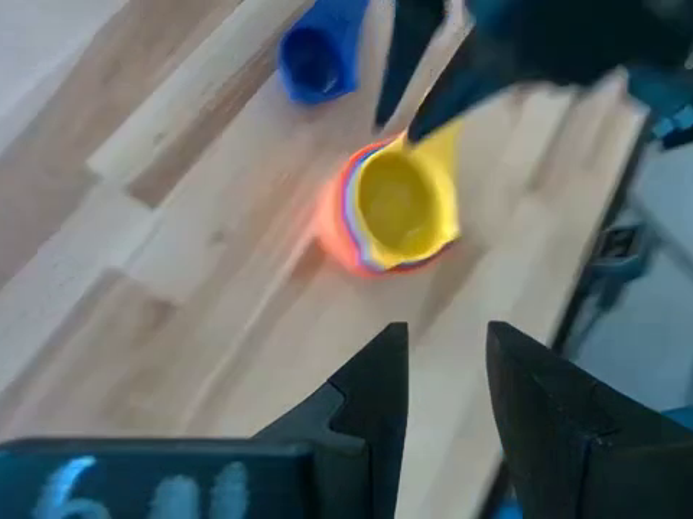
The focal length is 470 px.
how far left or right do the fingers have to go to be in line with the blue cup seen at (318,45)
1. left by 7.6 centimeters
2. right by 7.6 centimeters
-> 1
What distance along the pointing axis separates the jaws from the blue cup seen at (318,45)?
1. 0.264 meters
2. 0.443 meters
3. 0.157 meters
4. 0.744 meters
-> 1
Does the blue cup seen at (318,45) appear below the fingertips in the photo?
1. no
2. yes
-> 1
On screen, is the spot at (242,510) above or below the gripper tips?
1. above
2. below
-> 2
